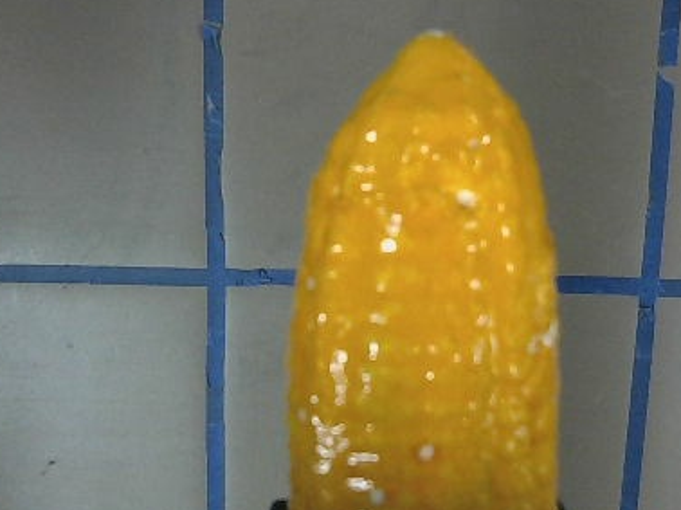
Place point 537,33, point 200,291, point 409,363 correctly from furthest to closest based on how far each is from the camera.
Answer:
1. point 200,291
2. point 537,33
3. point 409,363

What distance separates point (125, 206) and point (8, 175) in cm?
6.4

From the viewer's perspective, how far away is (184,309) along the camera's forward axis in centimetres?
45.9

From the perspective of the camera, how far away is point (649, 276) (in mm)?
451

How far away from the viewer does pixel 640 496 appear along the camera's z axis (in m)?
0.475

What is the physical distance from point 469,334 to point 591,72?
13.54 inches

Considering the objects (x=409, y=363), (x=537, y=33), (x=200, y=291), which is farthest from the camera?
(x=200, y=291)

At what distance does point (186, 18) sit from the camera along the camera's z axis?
1.410 feet

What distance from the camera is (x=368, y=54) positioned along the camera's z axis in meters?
0.432

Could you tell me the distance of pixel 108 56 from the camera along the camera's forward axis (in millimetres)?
434

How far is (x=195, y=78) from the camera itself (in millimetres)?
436

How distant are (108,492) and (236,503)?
0.239 ft

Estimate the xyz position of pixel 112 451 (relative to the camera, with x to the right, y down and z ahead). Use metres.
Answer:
(-0.129, 0.111, 0.475)

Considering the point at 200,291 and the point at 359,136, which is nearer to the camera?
the point at 359,136

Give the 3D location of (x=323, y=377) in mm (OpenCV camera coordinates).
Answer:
(-3, 19, 128)

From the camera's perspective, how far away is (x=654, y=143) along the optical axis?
1.435 feet

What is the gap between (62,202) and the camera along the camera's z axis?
0.449 meters

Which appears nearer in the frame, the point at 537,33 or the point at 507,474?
the point at 507,474

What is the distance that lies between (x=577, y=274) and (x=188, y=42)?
0.241m

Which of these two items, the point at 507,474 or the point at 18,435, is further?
the point at 18,435

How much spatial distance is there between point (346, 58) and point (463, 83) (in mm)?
307

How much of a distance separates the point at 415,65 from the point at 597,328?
13.78 inches

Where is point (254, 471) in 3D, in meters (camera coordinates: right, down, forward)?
(-0.048, 0.123, 0.476)
